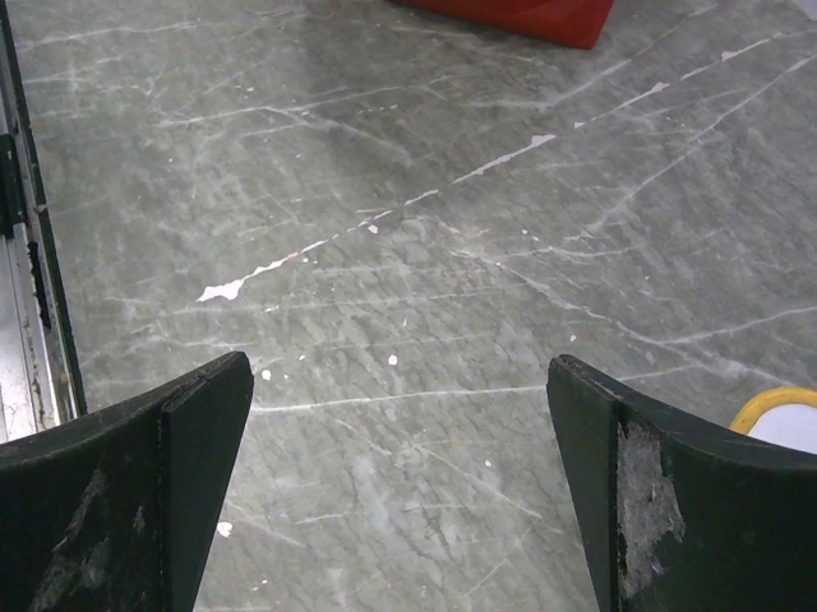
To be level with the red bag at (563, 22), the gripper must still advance 39.0 cm.
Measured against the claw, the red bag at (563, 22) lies right.
